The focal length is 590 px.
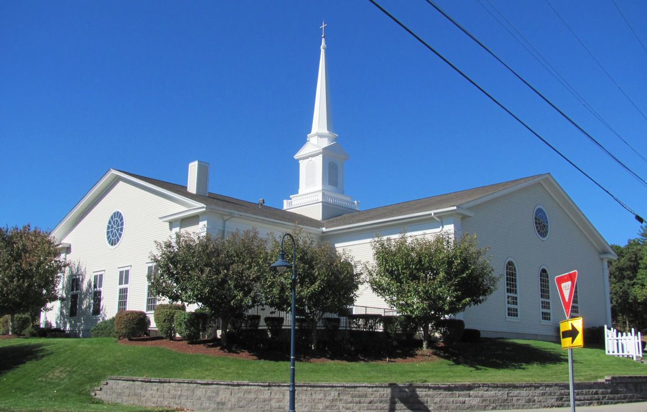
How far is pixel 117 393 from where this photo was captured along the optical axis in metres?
16.8

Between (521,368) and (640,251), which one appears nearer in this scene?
(521,368)

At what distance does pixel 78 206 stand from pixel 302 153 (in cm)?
1299

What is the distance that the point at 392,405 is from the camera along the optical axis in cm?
1508

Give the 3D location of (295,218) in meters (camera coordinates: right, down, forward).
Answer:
(-1.43, 0.65, 29.88)

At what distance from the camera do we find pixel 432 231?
2469 cm

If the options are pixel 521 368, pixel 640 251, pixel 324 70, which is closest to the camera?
pixel 521 368

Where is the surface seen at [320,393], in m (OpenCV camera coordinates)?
(-0.07, 4.81, 15.05)

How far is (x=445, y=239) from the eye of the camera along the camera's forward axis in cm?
2120

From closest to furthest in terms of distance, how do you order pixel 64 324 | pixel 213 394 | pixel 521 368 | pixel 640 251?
pixel 213 394 < pixel 521 368 < pixel 64 324 < pixel 640 251

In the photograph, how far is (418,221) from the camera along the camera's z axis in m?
25.2

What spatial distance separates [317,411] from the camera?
14914 millimetres

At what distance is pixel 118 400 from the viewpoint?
16.7 metres

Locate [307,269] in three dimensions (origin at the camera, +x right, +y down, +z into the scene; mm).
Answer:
(-559, 2206, 20234)

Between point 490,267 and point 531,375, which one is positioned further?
point 490,267

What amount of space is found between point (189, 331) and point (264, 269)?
12.4ft

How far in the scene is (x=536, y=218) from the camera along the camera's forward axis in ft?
95.2

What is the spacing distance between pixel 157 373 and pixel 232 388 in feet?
12.0

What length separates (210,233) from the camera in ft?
80.0

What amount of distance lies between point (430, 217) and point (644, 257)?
117 ft

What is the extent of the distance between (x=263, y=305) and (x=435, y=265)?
6.38 m

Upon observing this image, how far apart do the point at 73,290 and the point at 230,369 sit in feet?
55.3

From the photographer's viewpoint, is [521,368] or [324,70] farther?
[324,70]
